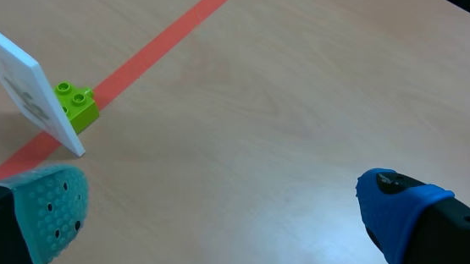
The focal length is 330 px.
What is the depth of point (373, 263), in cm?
25.3
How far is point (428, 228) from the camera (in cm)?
8.2
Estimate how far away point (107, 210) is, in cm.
24.0
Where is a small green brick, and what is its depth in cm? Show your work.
Position in the image: (77, 101)
Endpoints: (68, 82), (89, 123)
Span in pixels = sqrt((89 - 68)^2 + (123 - 82)^2) = 46 px
Physical span: about 3.5 cm
Depth = focal length * physical span / span in pixels = 330 * 3.5 / 46 = 25.1 cm
